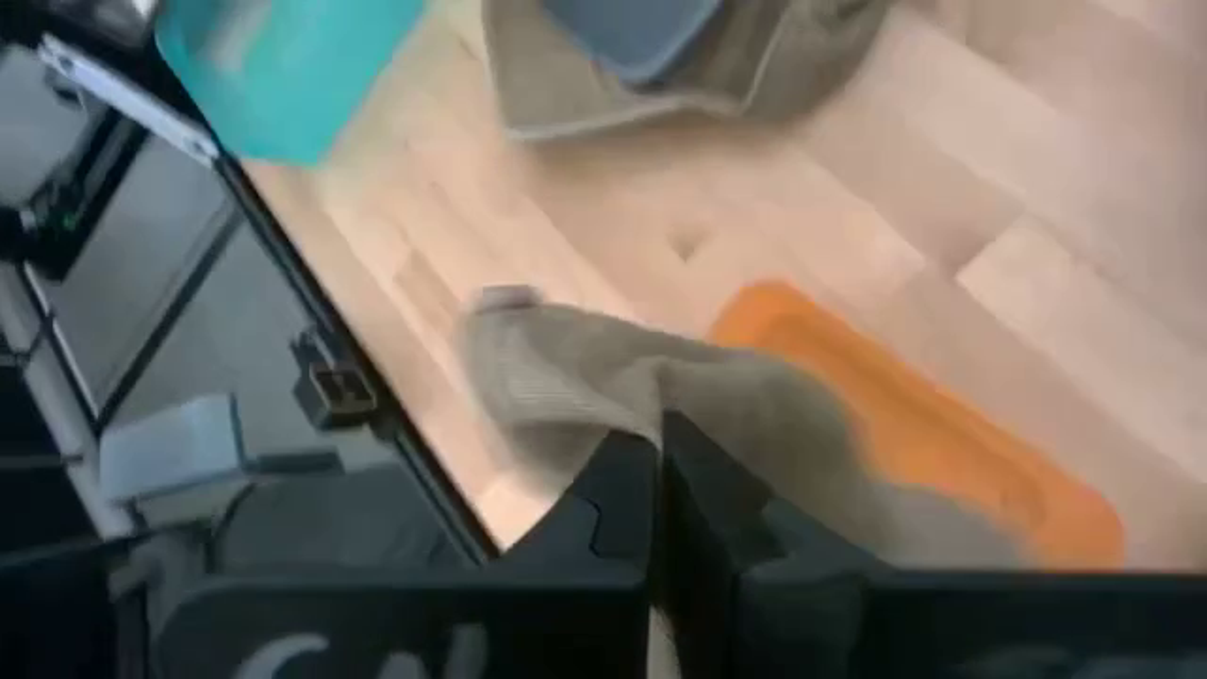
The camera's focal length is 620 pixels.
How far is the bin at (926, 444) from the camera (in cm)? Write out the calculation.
Real size ~ 5.6 cm
Opposite edges: (894, 480), (951, 393)
Size in pixels = sqrt((951 - 894)**2 + (480 - 393)**2) = 104 px
Distance = focal length * real size / size in pixels = 620 * 5.6 / 104 = 33.4 cm
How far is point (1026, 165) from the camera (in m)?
0.316
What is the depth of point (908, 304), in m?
0.340
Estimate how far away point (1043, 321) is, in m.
0.313
